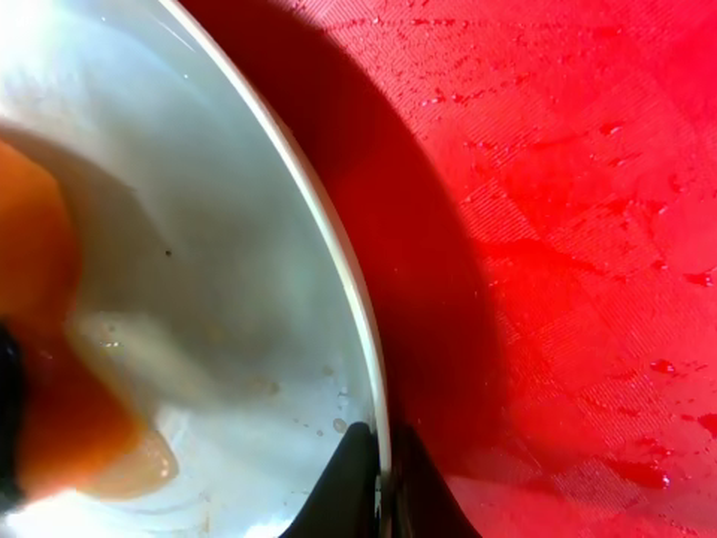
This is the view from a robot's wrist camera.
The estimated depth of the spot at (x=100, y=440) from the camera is 11.9 cm.
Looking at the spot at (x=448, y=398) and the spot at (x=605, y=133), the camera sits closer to the spot at (x=605, y=133).
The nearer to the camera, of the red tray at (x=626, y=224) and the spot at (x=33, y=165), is the red tray at (x=626, y=224).
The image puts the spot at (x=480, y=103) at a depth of 7.4 cm.
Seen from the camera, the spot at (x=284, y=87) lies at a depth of 8.5 cm.
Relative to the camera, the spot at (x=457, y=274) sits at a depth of 8.4 cm.
